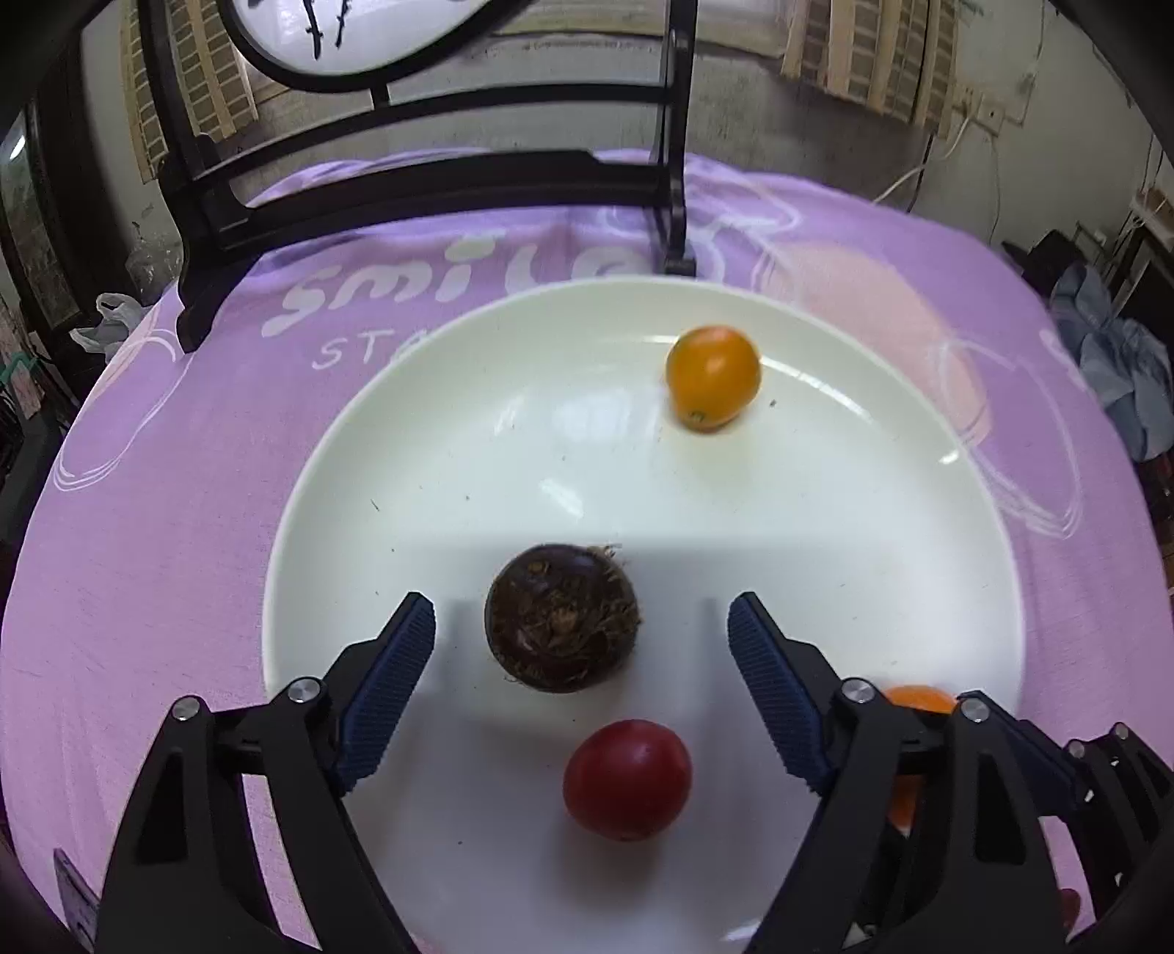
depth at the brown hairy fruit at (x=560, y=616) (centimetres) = 11
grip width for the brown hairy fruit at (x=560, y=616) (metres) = 0.04
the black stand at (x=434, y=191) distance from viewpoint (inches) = 9
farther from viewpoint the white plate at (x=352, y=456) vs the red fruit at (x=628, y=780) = white plate
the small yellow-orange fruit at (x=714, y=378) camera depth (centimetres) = 15
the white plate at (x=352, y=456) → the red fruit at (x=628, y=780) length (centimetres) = 13
